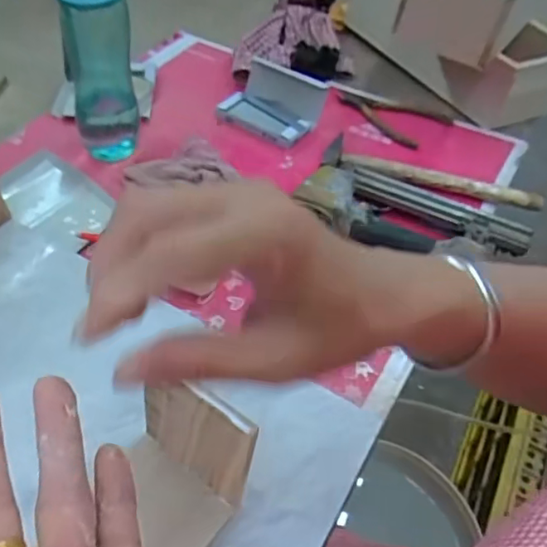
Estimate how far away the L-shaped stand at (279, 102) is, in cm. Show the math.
Opposite edges: (233, 94), (312, 129)
True size ≈ 11.7 cm
Size in pixels = √((312 − 233)² + (129 − 94)²) = 86 px
Focal length ≈ 570 px
Depth = focal length × true size / size in pixels = 570 × 11.7 / 86 = 77.5 cm
